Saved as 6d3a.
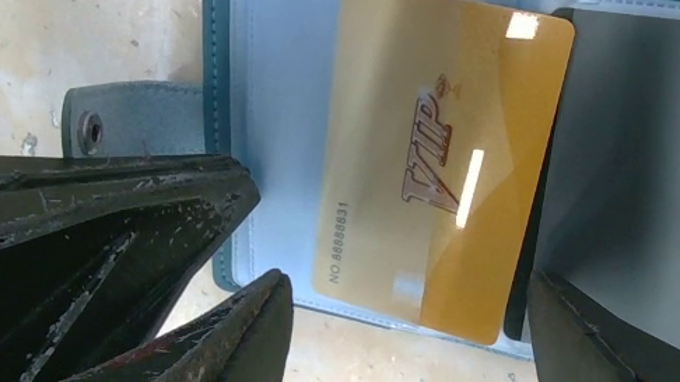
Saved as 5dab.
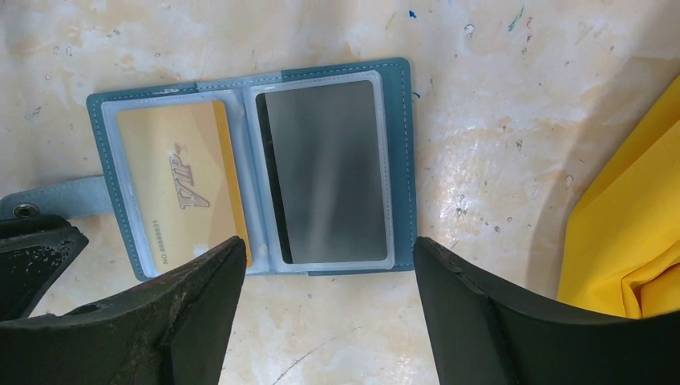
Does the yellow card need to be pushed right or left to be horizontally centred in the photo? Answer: right
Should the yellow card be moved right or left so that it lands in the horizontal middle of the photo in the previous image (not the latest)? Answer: left
